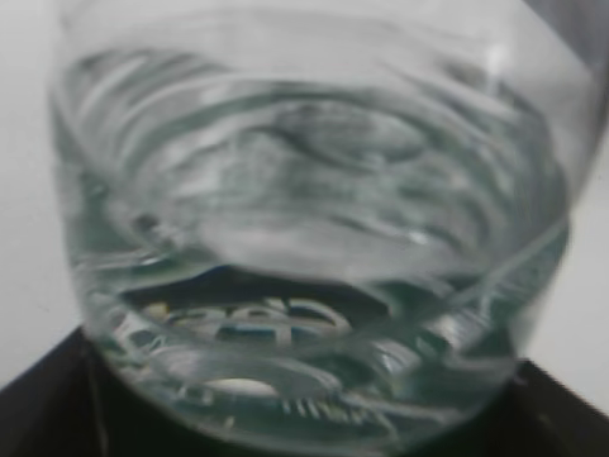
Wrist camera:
Question: The spot at (583, 308) is how far from the camera? Roughly is fine. Write numbers in words.
Answer: Nineteen centimetres

Question: what's the real distance the spot at (76, 165) to the spot at (477, 414)
Roughly is fine. Write numbers in words.
Answer: Sixteen centimetres

Question: Does the spot at (13, 261) lie beyond 20 centimetres of the camera?
Answer: No

Question: What's the z-distance of the spot at (572, 347) from the camera? Roughly is fine. Write numbers in words.
Answer: Eighteen centimetres

Question: At what distance from the camera does the spot at (585, 439) appear? Roughly is fine. Write numbers in words.
Answer: Eight centimetres

